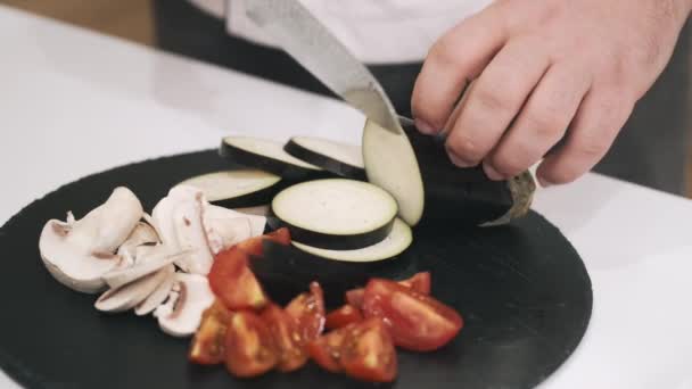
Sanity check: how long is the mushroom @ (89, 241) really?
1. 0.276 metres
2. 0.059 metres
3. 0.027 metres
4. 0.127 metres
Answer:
2.
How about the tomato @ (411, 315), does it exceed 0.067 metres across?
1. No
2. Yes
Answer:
1.
